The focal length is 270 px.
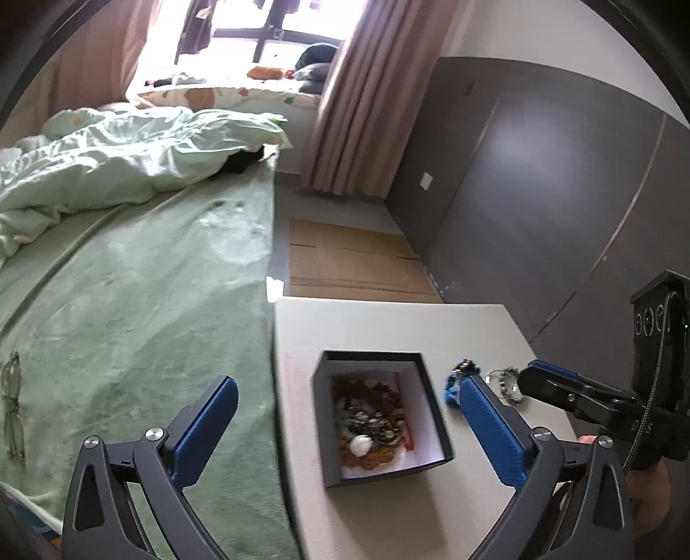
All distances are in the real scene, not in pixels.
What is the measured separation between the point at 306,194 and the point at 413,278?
90.3cm

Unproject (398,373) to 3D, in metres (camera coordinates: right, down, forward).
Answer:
(0.055, 0.078, 0.272)

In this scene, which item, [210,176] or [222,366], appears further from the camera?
[210,176]

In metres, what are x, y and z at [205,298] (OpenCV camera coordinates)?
(-0.175, -0.001, 0.296)

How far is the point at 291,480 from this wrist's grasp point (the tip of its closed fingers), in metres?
0.144

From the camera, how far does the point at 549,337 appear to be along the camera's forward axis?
2.110 feet

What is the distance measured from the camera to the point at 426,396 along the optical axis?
23.4cm

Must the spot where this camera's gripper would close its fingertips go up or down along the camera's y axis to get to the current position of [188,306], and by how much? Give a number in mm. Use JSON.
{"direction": "up", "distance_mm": 27}

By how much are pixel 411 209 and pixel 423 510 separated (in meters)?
1.505

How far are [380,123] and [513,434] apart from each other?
1.672 metres

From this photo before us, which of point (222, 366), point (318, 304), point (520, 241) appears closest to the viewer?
point (222, 366)

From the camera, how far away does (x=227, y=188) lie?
1.708 feet

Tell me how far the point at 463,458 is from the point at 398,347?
0.538ft

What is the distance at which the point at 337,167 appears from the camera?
4.853 ft

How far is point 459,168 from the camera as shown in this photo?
1.064 m

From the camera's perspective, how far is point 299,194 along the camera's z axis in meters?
1.588

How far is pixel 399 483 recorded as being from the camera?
208 millimetres

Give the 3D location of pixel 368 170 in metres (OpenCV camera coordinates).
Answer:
(0.134, -0.825, 1.558)

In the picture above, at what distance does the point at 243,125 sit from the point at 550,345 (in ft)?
3.624

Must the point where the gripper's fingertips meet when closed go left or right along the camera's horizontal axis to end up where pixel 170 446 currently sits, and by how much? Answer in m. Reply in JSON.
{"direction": "left", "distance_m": 0.053}

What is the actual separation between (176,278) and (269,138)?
555mm

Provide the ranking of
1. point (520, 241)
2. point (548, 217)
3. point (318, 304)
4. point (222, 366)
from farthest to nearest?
point (520, 241) > point (548, 217) > point (318, 304) > point (222, 366)

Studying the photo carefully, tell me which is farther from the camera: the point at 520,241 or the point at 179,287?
the point at 520,241

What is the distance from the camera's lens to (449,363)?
0.336 metres

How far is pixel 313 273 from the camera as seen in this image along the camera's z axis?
1085mm

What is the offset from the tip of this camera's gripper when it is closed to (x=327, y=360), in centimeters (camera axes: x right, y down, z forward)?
(-1.7, 2.1, 10.6)

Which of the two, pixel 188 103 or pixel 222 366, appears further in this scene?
pixel 188 103
